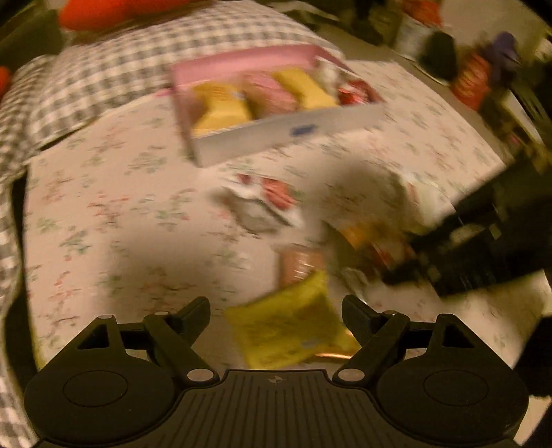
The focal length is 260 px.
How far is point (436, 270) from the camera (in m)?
0.132
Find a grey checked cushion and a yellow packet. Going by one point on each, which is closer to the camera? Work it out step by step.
Grey checked cushion: at (95, 78), depth ≈ 25.7 cm
Yellow packet: at (278, 330), depth ≈ 17.8 cm
Compare the depths: 17.8 < 25.7
Closer: yellow packet
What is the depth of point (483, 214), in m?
0.143
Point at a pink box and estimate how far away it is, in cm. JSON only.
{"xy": [213, 148], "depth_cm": 25.3}
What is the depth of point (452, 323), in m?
0.078
